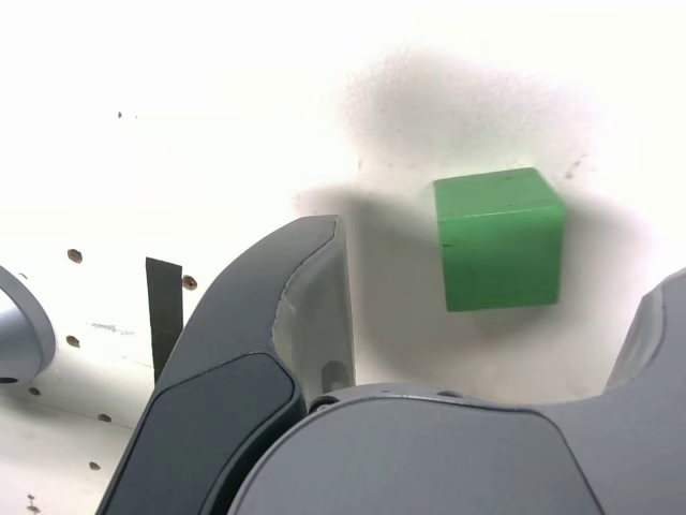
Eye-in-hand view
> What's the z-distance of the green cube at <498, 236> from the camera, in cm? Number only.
14.0
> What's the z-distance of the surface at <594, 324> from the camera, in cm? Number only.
19.7
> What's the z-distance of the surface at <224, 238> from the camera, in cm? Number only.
20.3
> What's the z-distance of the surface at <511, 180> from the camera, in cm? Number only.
15.8
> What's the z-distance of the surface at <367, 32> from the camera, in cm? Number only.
15.1
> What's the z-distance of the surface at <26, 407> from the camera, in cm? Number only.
29.8
